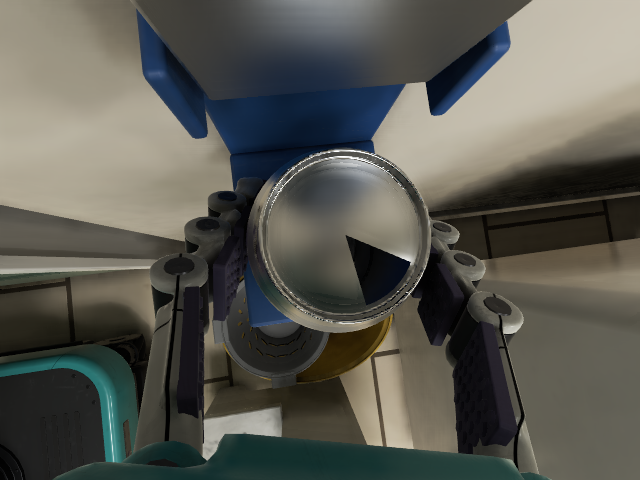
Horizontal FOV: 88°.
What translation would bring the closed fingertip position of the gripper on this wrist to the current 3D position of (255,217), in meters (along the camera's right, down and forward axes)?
(-0.027, -0.001, -0.040)

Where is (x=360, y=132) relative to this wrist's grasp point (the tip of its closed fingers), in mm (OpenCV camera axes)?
(21, -64, 67)

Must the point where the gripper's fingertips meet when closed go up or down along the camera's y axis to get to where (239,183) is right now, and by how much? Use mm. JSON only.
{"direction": "up", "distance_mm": 19}

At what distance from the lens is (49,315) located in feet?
2.986

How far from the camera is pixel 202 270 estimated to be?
9.0 centimetres

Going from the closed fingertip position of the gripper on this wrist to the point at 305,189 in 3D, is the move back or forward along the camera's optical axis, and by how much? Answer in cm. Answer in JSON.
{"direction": "back", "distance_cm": 4.5}

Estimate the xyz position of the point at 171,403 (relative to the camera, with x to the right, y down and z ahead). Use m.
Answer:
(-0.028, 0.031, 0.062)

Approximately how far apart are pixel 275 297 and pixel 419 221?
0.053 m

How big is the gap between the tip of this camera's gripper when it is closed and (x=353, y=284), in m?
0.050

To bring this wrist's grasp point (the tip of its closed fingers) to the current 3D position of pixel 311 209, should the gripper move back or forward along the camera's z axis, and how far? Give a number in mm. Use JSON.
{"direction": "back", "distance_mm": 45}

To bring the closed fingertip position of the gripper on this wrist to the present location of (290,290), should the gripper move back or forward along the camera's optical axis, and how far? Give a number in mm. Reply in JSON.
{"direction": "back", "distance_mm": 47}

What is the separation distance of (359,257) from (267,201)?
0.125m

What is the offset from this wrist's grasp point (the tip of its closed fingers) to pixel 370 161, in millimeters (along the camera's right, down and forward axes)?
(11, -19, -42)

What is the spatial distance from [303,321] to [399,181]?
2.20 inches

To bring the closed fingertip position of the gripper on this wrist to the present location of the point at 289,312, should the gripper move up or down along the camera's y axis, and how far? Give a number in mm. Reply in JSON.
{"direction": "down", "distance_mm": 30}

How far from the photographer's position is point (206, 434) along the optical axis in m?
0.688

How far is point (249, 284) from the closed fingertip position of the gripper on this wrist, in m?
0.091

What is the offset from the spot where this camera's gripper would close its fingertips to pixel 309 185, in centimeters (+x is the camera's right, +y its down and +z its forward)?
(-0.9, -1.1, -4.5)

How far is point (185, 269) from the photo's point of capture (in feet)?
0.290

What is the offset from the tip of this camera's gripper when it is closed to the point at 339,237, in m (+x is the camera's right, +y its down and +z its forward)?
(0.001, 0.005, -0.045)
